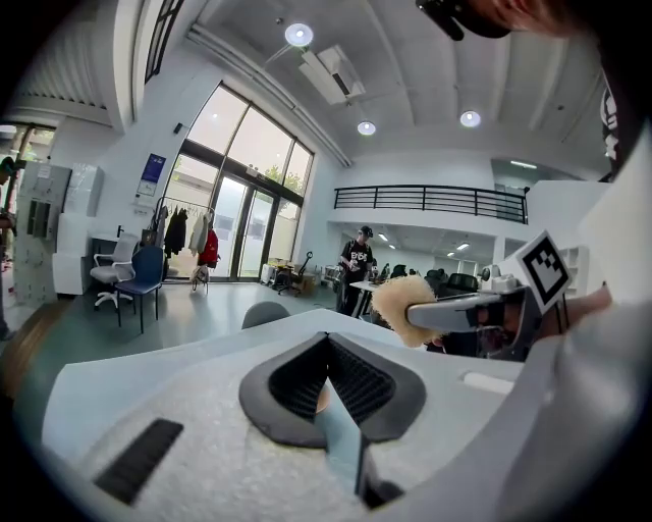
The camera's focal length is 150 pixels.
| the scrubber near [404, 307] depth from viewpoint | 16.5cm |
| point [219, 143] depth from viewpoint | 247.1cm |
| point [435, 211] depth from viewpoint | 377.1cm |
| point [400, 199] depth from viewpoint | 430.9cm |
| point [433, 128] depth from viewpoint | 335.4cm |
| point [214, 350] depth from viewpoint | 36.4cm |
